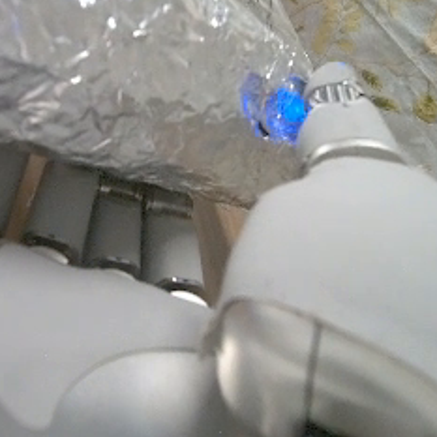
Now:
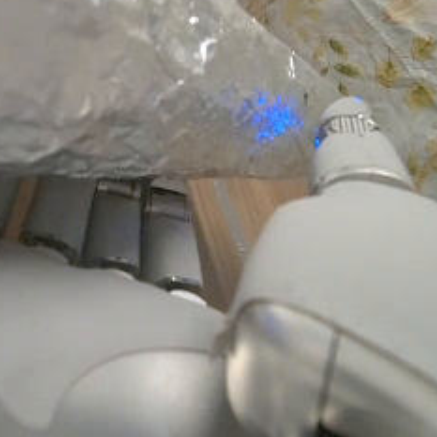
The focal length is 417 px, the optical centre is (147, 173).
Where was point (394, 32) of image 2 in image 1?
[434, 65]
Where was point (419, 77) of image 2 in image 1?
out of view
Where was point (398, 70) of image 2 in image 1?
out of view
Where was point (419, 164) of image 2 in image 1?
out of view
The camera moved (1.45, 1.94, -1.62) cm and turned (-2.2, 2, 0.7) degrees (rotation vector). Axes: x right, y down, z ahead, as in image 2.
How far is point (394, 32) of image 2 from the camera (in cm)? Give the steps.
In image 1: (434, 65)
Lens distortion: small, but non-square pixels can throw off triangulation
Depth by eye ≈ 51.9 cm
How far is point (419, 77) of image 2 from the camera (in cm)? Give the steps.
In image 1: out of view, so can't triangulate
Depth by eye ≈ 49.3 cm
